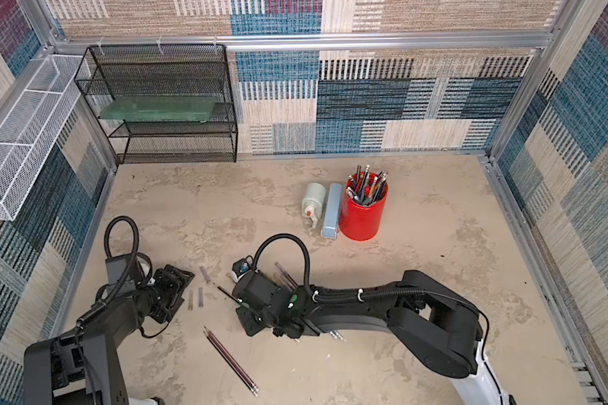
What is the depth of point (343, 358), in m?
0.856
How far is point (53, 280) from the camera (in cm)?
95.5
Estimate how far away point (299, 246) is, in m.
0.764
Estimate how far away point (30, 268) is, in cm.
87.7
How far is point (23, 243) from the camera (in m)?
0.854
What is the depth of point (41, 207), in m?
0.917
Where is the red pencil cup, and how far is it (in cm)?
(358, 225), 104.0 cm
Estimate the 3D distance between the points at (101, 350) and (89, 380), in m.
0.031
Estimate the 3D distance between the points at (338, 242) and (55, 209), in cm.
70.8
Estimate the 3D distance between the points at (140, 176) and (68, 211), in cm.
22.9
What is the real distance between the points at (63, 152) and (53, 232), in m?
0.205
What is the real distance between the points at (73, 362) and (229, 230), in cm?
60.0
